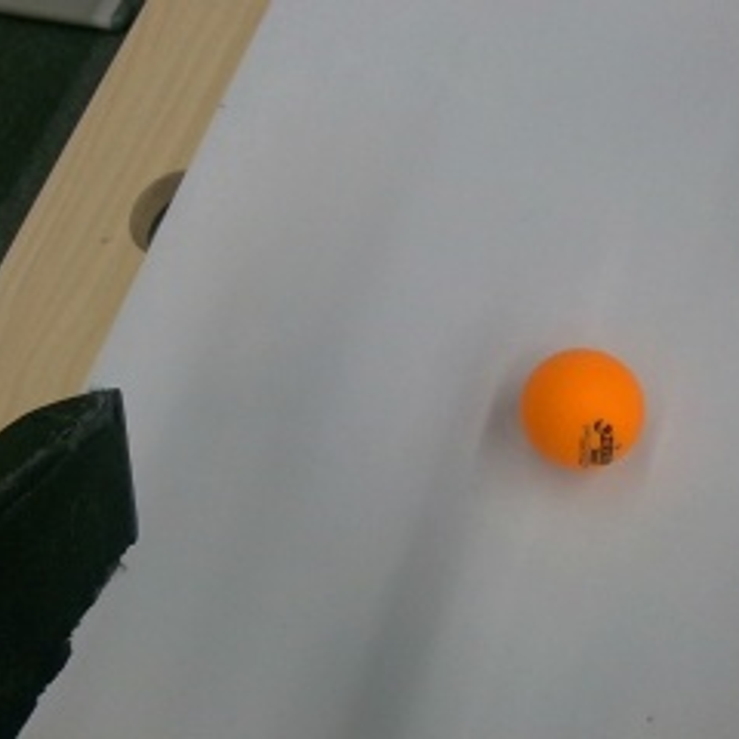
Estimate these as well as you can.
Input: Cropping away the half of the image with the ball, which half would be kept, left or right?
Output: left
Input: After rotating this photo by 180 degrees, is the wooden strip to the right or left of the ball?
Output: right
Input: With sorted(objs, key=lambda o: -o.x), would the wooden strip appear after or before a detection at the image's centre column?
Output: after
